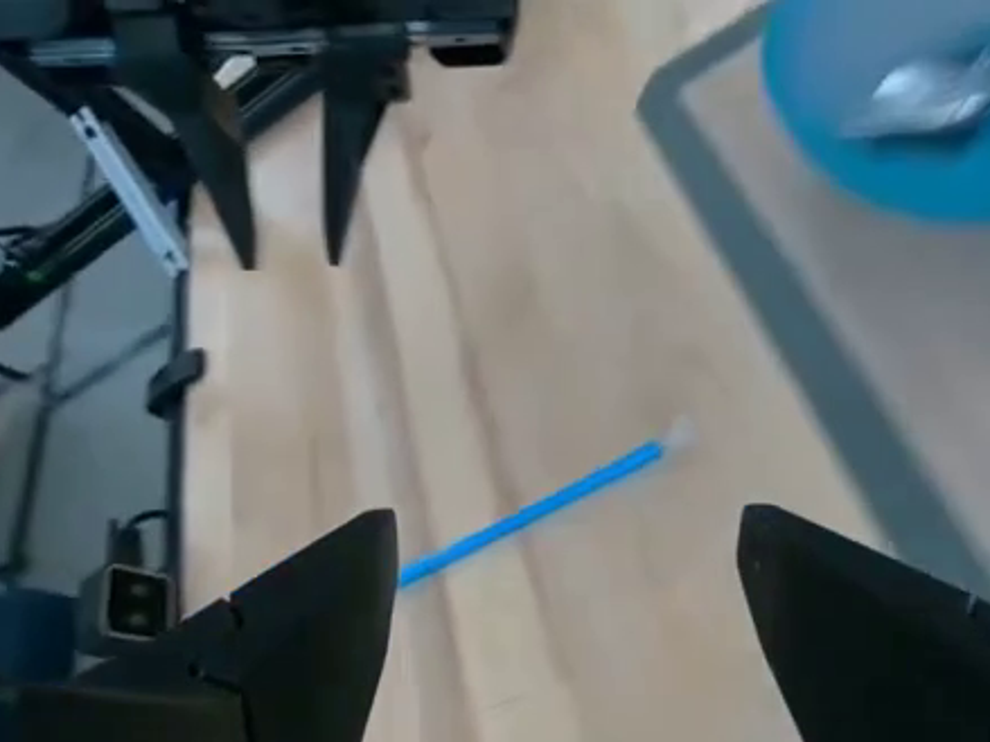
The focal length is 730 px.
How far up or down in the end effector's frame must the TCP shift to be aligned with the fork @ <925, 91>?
It's 0.076 metres up in the gripper's frame.

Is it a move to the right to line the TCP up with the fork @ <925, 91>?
yes

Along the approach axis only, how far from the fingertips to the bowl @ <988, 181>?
The bowl @ <988, 181> is 0.180 metres ahead.

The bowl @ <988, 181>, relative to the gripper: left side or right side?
Right!

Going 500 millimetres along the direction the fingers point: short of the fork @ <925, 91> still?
no

